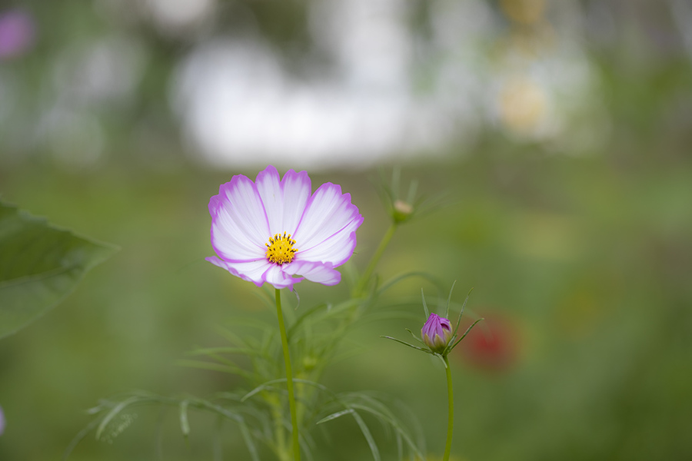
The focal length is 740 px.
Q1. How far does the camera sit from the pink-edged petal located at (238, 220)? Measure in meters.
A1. 0.321 metres

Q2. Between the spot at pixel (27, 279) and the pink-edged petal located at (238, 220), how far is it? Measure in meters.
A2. 0.087 metres

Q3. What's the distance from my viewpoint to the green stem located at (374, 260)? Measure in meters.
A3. 0.336 metres

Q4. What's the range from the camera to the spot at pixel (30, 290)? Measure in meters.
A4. 0.282 metres

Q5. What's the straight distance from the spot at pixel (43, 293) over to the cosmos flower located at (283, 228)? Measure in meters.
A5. 0.106 metres

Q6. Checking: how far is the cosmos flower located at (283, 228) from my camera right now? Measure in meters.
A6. 0.337 metres

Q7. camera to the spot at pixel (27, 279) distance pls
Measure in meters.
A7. 0.284 metres

